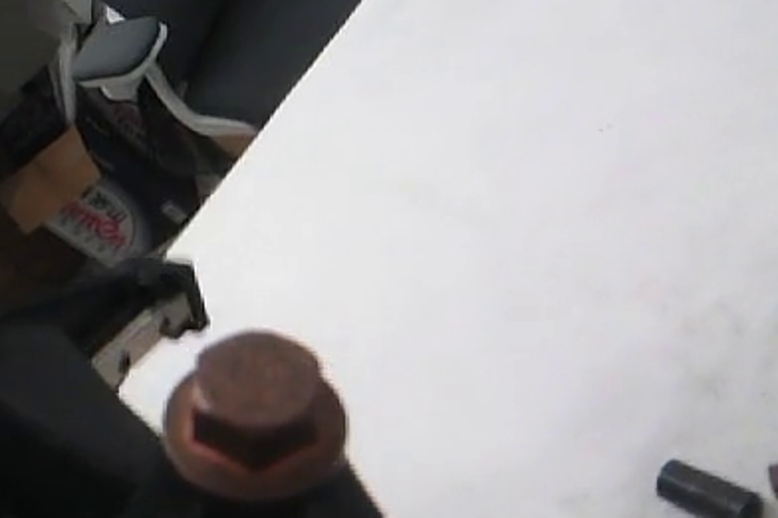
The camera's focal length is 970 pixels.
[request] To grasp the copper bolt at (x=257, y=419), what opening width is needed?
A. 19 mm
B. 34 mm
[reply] A
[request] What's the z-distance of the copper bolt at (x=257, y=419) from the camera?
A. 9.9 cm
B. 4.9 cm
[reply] A
